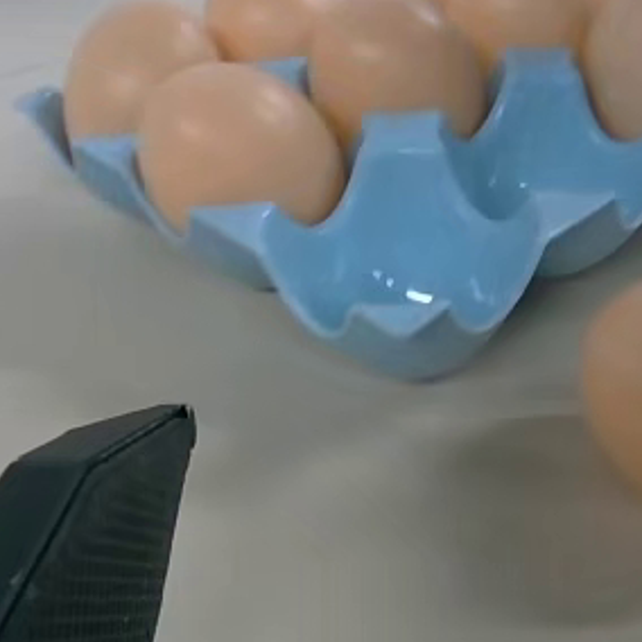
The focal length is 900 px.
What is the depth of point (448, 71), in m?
0.212
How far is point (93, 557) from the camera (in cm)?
7.3
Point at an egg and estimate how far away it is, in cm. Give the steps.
Pixel: (141, 41)
Endpoints: (66, 118), (188, 10)
Size in pixels = sqrt((188 - 66)^2 + (118 - 10)^2) = 163 px
Physical size: about 4.0 cm
Distance = focal length * physical size / size in pixels = 900 * 4.0 / 163 = 22.1 cm
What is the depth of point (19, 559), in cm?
6.4
